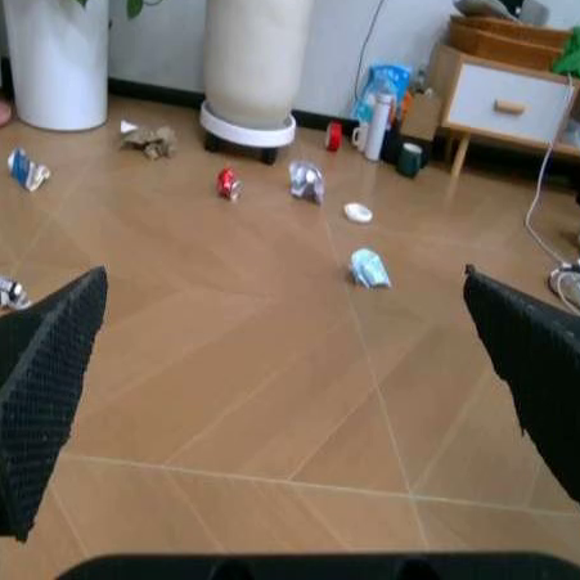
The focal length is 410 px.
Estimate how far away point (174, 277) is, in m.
1.005
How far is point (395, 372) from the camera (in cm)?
87.4
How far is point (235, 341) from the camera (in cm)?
87.2
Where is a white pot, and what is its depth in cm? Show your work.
Position in the image: (57, 39)
Endpoints: (9, 46), (107, 46)
Size in pixels = 107 - 9 = 98 px
Real size ~ 34.0 cm
Depth = focal length * real size / size in pixels = 410 * 34.0 / 98 = 142.2 cm
